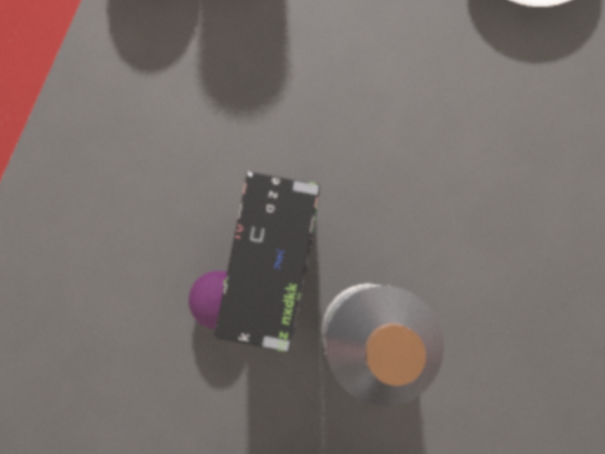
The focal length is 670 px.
Input: Kindly provide the distance between the box located at [267, 261] and the bottle located at [384, 346]. I need it in centimeters. Digits only.
Output: 7
Input: Work out which of the box located at [267, 261] and the spot at [513, 189] is closer to the camera.
Output: box located at [267, 261]
Input: Looking at this photo, what's the depth of the spot at [97, 395] in centimeters? Digits only.
Output: 51
Input: Which of these is closer to the viewer: the spot at [519, 129] or the spot at [245, 252]?
Output: spot at [245, 252]
Input: The spot at [304, 290] vs the spot at [408, 346]: how much deeper into the scene is the first in centimeters? Digits only.
Output: 17
